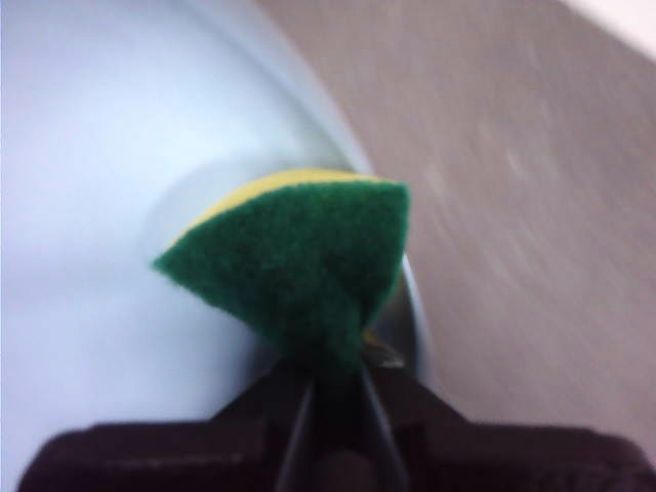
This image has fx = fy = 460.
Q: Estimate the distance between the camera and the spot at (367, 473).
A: 8.5 cm
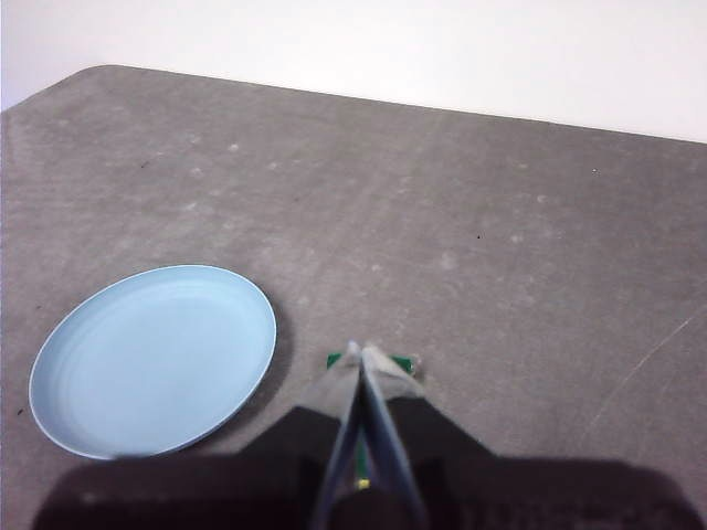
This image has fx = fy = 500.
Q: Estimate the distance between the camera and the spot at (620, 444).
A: 37.5 cm
